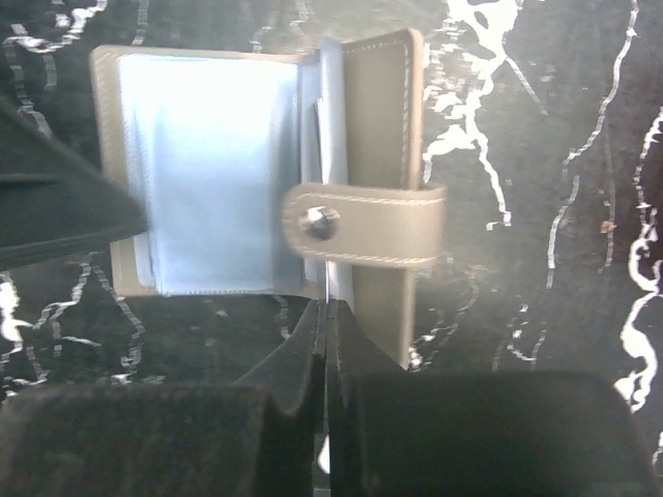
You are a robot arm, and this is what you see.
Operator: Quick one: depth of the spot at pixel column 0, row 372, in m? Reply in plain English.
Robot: Along the camera's viewing axis, the spot at pixel column 0, row 372 is 0.216 metres out.
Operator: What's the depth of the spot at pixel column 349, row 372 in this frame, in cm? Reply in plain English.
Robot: The spot at pixel column 349, row 372 appears at a camera distance of 8.3 centimetres.
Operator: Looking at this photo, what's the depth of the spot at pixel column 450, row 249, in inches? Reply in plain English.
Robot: The z-distance from the camera to the spot at pixel column 450, row 249 is 8.2 inches.
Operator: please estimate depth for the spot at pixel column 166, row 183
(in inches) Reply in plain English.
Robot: The estimated depth of the spot at pixel column 166, row 183 from the camera is 7.3 inches.
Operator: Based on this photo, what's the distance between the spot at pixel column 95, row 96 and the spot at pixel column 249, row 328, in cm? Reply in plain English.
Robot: The distance from the spot at pixel column 95, row 96 to the spot at pixel column 249, row 328 is 11.9 centimetres.
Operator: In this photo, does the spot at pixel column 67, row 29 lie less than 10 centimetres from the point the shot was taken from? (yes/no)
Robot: no
